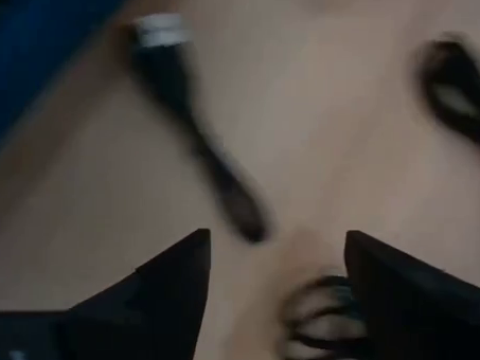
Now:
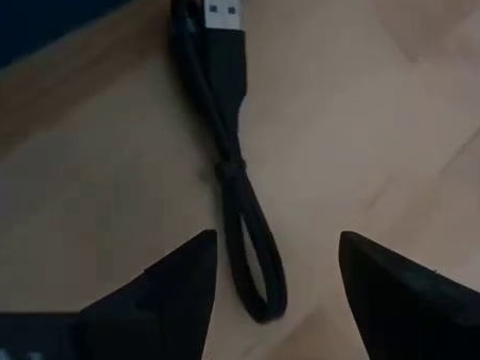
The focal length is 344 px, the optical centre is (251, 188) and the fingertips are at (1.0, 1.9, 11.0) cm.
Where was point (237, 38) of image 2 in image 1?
[168, 54]
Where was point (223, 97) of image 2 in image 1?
[178, 97]
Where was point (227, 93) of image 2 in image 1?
[178, 96]
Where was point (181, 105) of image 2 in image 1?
[153, 108]
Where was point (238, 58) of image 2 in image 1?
[177, 65]
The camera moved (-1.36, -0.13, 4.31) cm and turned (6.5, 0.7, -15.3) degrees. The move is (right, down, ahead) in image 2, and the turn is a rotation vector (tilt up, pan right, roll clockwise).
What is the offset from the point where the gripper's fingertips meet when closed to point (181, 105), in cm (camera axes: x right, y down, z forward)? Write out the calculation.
Match in image 1: (153, 108)
Lens distortion: small
With the camera's turn undone = (153, 108) rotated by (-6.5, -0.7, 15.3) degrees = (170, 125)
Disparity in y = 125 - 105 = 20 px
Pixels from centre = 125 - 188 = -63 px
Depth = (focal length · move down - pixels from centre · move ahead) / disparity = (344 · (-0.13) - (-63) · 4.31) / 20 = (-44.72 - (-271.53)) / 20 = 226.81 / 20 = 11.3 cm
Right of the camera = (x - centre x) · depth / focal length = (181 - 251) · 11.3 / 344 = -2.3 cm
Down from the camera = (y - centre y) · depth / focal length = (105 - 188) · 11.3 / 344 = -2.7 cm
Offset = (right, down, depth) - fingertips = (-2.3, -2.7, 11.3) - (1.0, 1.9, 11.0) = (-3.3, -4.6, 0.3) cm
Would the fingertips close on that exact spot? no
